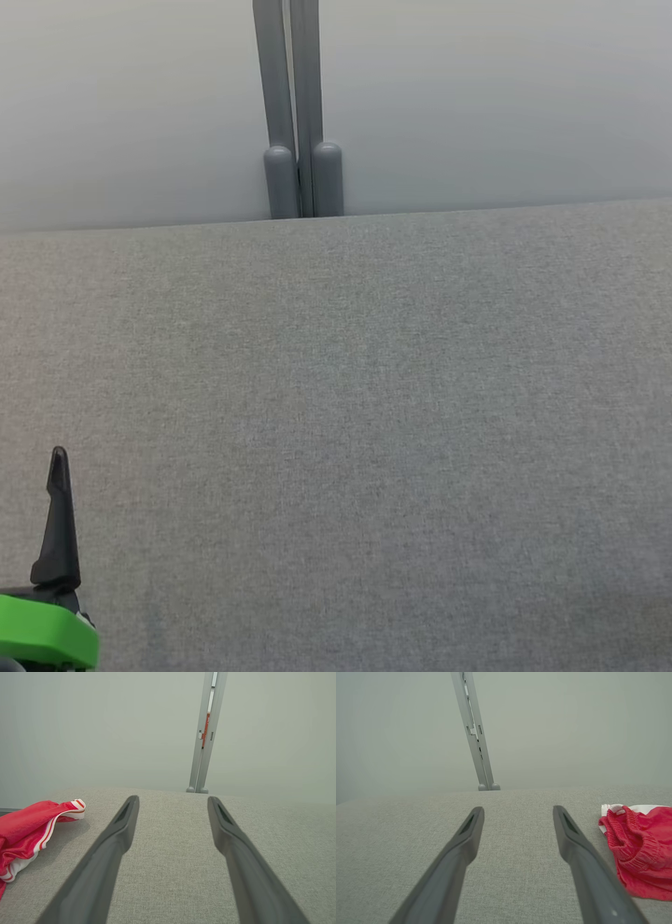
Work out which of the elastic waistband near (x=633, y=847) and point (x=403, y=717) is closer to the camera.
The elastic waistband near (x=633, y=847)
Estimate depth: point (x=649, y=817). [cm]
23.4 centimetres
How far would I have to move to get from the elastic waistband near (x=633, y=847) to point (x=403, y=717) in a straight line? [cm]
89.7 centimetres
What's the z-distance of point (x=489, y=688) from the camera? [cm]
63.2 centimetres
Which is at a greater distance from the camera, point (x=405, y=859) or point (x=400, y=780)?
Point (x=400, y=780)
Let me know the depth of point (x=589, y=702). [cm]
59.4 centimetres
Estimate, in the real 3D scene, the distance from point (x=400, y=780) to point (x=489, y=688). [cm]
64.1 centimetres
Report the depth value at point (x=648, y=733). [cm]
60.5 centimetres
